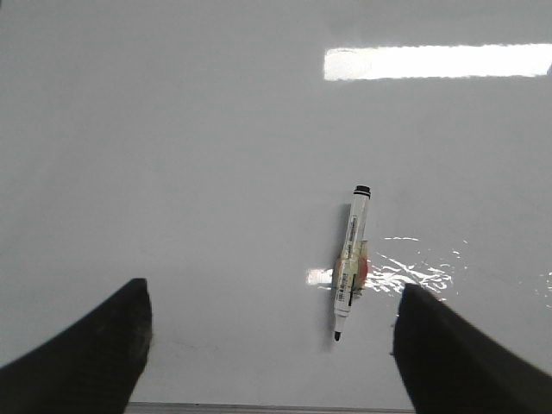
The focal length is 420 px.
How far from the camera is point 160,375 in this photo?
14.96 inches

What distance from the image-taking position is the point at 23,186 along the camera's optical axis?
0.42 metres

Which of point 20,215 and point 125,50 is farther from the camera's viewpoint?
point 125,50

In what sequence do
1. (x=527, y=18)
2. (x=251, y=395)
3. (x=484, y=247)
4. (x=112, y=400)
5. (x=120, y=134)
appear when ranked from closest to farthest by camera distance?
1. (x=112, y=400)
2. (x=251, y=395)
3. (x=484, y=247)
4. (x=120, y=134)
5. (x=527, y=18)

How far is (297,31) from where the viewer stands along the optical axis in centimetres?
46.3

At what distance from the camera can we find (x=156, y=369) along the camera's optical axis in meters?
0.38

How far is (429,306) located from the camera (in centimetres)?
9.9

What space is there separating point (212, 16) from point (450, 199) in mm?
315

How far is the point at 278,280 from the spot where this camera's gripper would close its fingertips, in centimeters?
28.6

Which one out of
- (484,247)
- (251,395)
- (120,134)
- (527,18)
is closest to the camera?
(251,395)

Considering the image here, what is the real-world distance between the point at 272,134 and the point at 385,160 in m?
0.12

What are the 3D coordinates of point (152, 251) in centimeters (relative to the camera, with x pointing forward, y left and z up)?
(40.5, 11.8, -5.9)

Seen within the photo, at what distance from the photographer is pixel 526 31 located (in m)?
0.46

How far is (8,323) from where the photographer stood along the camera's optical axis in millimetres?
391

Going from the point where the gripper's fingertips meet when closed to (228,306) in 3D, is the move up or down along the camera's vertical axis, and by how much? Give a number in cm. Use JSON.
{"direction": "down", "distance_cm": 7.5}

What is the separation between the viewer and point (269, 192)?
418 millimetres

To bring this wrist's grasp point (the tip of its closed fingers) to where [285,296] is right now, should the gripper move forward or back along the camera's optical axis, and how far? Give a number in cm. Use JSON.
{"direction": "forward", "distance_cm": 27.8}

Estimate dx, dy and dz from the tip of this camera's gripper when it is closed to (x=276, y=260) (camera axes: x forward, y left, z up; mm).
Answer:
(286, 0, -34)

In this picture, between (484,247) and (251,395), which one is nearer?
(251,395)

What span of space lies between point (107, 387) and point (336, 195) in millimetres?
347

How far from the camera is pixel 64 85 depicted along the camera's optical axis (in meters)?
0.45

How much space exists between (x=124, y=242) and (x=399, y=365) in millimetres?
345

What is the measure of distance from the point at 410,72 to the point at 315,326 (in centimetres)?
27.7

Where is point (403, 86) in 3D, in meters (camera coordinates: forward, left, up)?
(0.447, -0.133, 0.108)

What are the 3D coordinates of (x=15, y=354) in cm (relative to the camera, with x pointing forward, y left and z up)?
(38.5, 23.5, -14.8)

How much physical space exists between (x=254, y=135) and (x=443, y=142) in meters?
0.19

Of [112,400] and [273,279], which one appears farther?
[273,279]
